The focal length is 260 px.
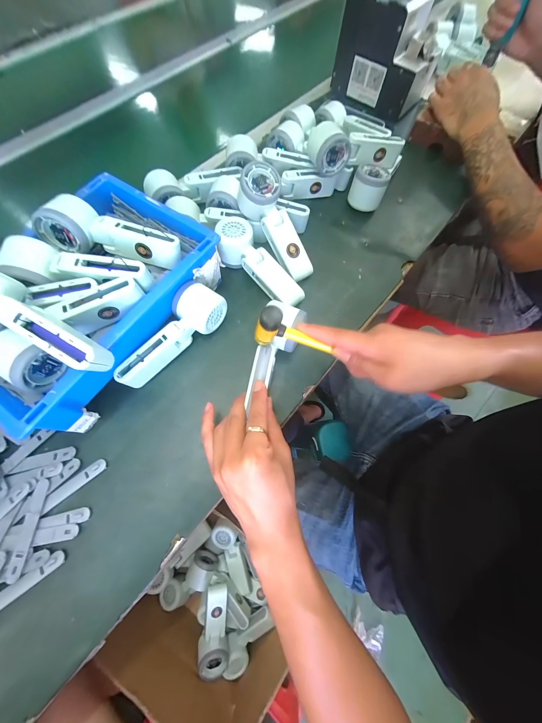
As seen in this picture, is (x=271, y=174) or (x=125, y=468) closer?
(x=125, y=468)

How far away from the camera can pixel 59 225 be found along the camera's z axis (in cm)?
30.5

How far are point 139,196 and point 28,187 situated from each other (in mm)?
1396

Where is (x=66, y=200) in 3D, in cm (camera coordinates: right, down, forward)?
(-24.4, -19.2, 30.5)

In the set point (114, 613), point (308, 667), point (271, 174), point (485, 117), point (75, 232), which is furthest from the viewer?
point (485, 117)

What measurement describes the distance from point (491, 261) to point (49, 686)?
95.1 cm

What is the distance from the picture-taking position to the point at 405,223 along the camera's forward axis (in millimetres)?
470

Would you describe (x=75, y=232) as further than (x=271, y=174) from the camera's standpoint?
No

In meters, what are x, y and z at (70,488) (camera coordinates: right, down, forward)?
(-0.234, 0.148, 0.298)

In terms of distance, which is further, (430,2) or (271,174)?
(430,2)

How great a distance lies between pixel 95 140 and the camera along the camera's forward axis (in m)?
1.289

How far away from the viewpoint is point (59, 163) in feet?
4.214

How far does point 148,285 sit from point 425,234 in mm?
471

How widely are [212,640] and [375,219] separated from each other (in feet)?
2.863

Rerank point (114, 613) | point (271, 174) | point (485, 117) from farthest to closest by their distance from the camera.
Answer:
1. point (485, 117)
2. point (271, 174)
3. point (114, 613)

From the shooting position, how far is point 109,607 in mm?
264

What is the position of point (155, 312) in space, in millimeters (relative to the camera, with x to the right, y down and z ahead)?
(-153, -65, 340)

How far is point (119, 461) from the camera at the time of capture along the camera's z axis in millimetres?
312

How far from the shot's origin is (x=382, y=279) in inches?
16.53

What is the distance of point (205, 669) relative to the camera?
49.2 centimetres

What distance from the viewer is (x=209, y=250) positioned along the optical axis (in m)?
0.328

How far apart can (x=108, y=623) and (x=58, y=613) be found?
0.168 feet

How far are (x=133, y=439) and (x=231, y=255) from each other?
0.966ft
